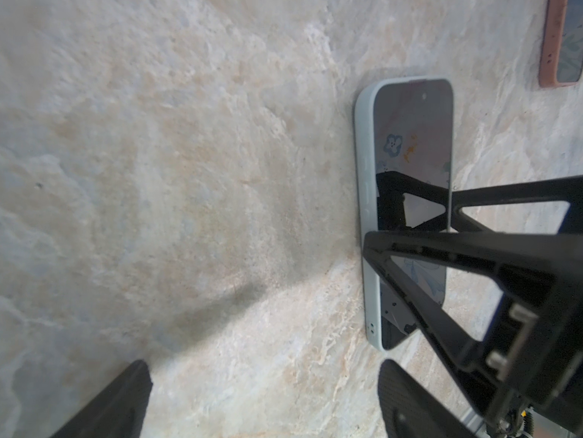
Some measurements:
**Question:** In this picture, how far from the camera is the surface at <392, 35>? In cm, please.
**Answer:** 14.6

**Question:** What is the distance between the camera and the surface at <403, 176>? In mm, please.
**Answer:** 152

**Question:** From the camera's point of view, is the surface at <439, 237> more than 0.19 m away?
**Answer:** No.

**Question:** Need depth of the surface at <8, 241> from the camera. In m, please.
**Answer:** 0.066

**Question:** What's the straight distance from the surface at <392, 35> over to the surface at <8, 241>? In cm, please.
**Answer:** 18.6

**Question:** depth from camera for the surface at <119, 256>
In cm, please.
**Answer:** 8.3

